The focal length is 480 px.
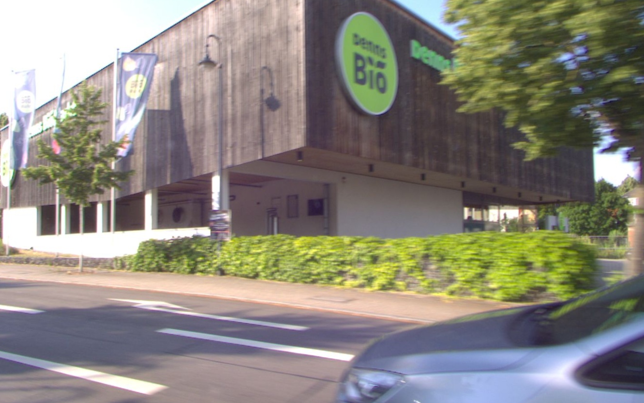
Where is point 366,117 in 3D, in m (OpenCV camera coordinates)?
(1.37, -2.52, 15.29)

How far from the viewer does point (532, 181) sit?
26.8 metres

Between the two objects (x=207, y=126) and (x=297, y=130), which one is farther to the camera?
(x=207, y=126)

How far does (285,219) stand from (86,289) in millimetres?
12195

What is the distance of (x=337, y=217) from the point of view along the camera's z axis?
20.4m

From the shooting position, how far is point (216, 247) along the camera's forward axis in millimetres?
13735

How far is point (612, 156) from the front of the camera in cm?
943

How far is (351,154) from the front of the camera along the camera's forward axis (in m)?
14.5

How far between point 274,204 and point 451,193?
37.1 feet

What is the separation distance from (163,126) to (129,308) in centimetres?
1089

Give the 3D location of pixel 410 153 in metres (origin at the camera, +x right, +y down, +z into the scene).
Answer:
(3.07, -1.63, 17.24)

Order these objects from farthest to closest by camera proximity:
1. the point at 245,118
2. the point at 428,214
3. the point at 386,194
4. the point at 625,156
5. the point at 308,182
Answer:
the point at 428,214
the point at 386,194
the point at 308,182
the point at 245,118
the point at 625,156

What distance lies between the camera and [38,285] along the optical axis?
11.5 meters

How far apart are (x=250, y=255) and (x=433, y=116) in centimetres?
956

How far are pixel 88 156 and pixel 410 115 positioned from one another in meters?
10.9

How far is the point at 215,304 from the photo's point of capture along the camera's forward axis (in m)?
8.88

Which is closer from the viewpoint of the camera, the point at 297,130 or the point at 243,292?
the point at 243,292

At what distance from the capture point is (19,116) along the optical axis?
1929cm

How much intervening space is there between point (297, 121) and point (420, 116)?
252 inches

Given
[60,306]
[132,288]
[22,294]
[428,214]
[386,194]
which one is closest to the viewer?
[60,306]

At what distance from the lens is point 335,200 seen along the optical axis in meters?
20.5

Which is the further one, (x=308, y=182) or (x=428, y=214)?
(x=428, y=214)

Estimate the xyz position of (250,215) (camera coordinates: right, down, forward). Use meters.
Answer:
(-3.64, 0.68, 23.94)
